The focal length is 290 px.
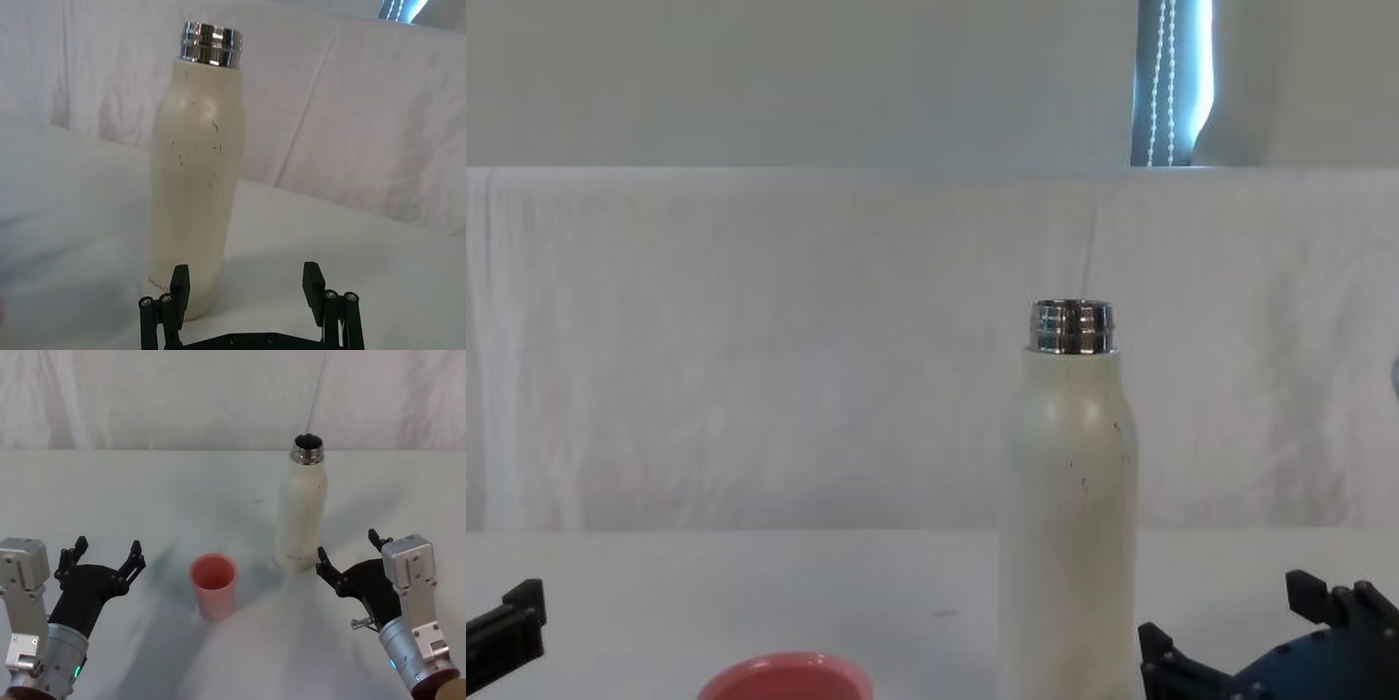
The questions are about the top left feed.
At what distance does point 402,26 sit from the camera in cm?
45.4

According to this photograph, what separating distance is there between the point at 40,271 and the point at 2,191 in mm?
180

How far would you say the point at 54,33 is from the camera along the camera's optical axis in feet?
2.029

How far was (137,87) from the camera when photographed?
0.612m

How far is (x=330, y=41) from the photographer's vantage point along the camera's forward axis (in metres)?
0.480

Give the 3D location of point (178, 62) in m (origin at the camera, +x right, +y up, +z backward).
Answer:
(-0.034, 0.071, -0.173)

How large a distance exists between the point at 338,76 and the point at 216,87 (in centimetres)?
39.3

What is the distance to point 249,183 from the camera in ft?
1.774

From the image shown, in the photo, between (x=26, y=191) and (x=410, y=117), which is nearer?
(x=26, y=191)

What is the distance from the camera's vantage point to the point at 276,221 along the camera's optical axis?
1.401 feet

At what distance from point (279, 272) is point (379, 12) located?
63.2 cm

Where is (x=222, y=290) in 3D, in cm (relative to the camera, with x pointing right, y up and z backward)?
(-1.4, -10.9, -28.2)

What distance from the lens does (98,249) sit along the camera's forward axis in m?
0.303

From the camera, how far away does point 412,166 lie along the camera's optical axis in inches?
20.37

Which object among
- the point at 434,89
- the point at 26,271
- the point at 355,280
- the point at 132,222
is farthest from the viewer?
the point at 434,89

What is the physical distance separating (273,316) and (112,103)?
570 mm

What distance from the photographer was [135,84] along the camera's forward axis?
611 mm

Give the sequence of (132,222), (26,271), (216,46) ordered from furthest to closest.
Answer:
(132,222) → (26,271) → (216,46)

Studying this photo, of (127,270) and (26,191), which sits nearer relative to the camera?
(127,270)

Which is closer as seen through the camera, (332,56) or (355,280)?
(355,280)

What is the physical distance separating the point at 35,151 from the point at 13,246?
10.89 inches

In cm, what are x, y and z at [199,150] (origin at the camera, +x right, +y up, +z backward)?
(-2.2, 1.8, -17.9)

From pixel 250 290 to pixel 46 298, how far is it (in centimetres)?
18.2
